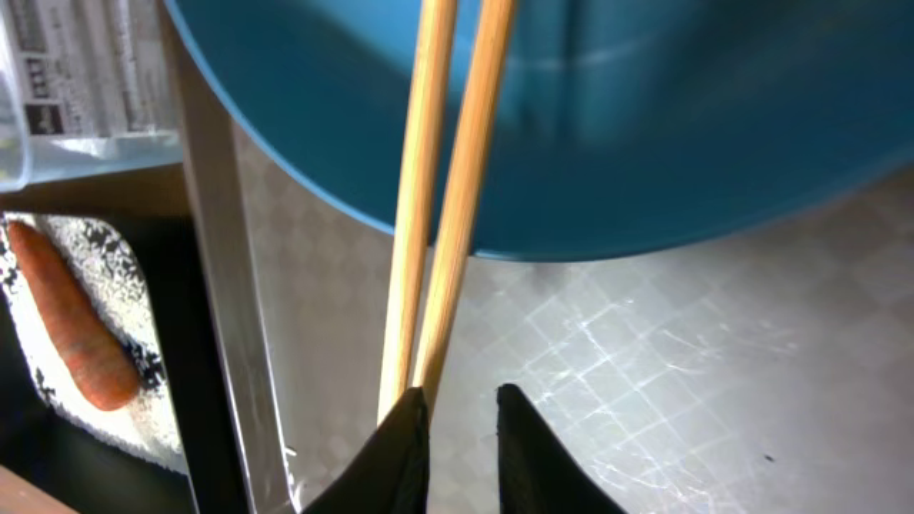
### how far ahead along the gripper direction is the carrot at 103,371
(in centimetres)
Still 13.8 centimetres.

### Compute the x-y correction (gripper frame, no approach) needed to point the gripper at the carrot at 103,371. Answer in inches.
It's 7.9 inches to the left and 3.9 inches down in the gripper's frame.

